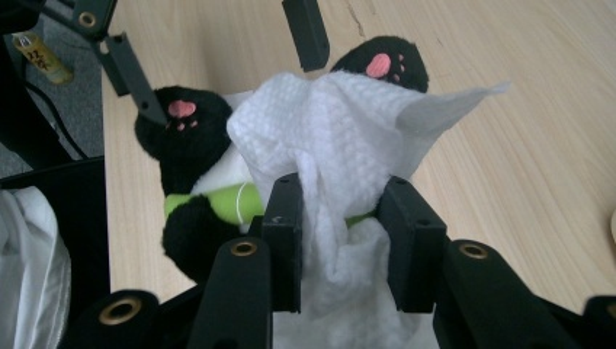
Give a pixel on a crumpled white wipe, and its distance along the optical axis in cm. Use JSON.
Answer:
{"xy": [342, 124], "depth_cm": 9.7}

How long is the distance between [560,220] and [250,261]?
0.997 feet

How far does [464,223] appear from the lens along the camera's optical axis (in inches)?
10.21

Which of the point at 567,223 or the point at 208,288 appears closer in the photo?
the point at 208,288

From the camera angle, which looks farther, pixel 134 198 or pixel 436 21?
pixel 436 21

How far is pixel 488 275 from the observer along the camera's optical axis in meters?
0.06

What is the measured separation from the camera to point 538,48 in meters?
0.34

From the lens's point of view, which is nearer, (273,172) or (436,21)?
(273,172)

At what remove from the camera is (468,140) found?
292mm

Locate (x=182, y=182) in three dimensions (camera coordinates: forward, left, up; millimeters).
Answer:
(152, 60, -3)

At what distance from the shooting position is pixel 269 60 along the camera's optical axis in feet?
1.03

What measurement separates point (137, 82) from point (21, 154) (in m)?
0.48

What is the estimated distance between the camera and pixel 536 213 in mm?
267

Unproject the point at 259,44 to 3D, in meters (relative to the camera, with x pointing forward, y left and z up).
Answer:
(0.320, 0.048, 0.133)

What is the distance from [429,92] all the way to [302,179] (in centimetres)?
26.1

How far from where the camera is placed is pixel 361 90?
0.10 m

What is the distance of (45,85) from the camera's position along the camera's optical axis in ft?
3.50

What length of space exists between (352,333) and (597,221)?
0.963 ft
